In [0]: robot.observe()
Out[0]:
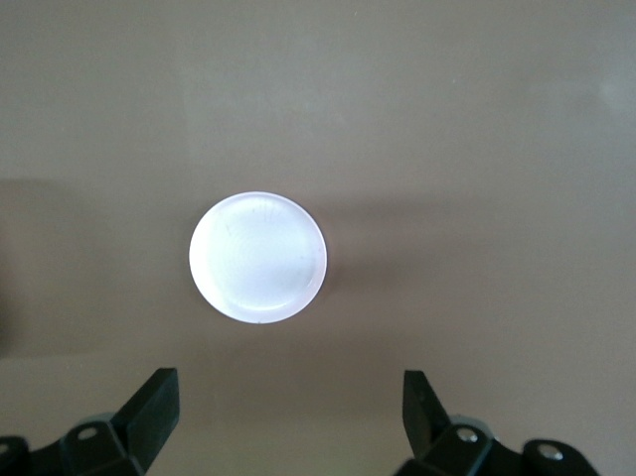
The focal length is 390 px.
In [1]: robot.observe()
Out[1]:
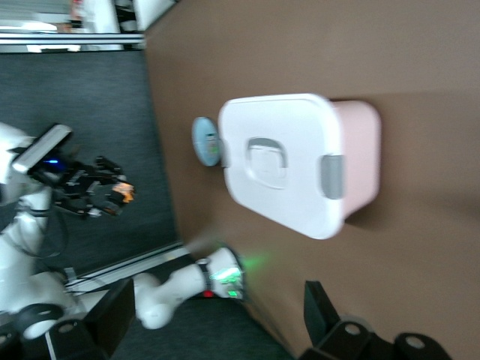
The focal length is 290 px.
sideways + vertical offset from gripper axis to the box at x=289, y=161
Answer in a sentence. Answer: To face the box at x=289, y=161 head-on, the hand should translate 9.4 cm right and 5.5 cm up.
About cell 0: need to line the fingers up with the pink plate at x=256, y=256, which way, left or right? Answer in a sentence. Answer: To reach the pink plate at x=256, y=256, the hand has to go left.
